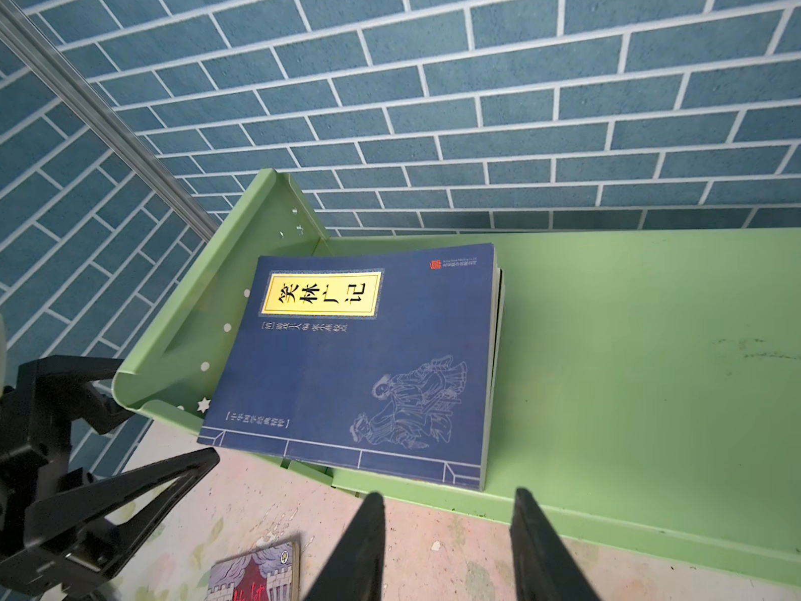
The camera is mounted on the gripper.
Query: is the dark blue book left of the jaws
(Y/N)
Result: Y.
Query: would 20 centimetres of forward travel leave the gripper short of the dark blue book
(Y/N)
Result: N.
